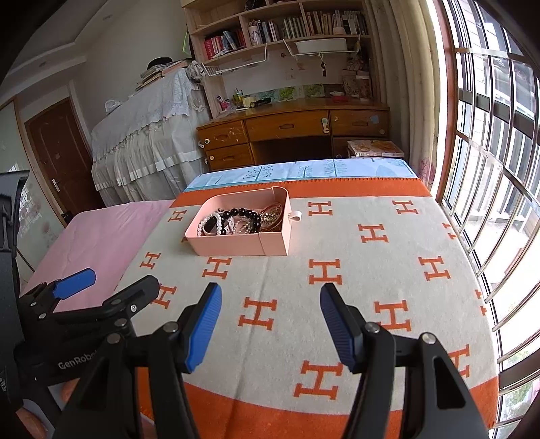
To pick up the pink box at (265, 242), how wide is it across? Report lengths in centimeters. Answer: approximately 19.9 centimeters
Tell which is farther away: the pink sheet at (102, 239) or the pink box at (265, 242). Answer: the pink sheet
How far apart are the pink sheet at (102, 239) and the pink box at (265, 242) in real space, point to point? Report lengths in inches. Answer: approximately 37.3 inches
